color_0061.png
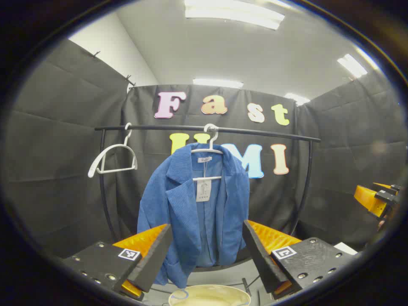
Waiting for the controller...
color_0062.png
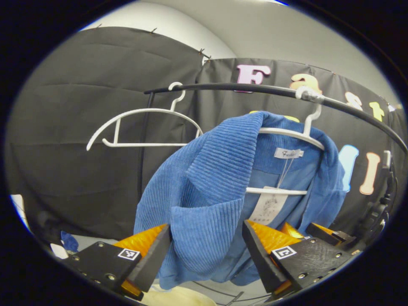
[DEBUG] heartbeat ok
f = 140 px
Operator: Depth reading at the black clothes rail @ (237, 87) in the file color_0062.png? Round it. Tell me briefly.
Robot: Close to 23 centimeters.
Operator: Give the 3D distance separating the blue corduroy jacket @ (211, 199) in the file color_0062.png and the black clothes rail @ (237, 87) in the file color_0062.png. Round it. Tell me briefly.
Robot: Around 23 centimeters.
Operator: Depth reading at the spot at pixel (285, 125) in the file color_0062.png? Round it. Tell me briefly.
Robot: Approximately 17 centimeters.
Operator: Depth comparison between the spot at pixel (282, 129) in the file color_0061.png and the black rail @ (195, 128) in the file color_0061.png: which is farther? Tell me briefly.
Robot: The spot at pixel (282, 129) in the file color_0061.png, I'd say.
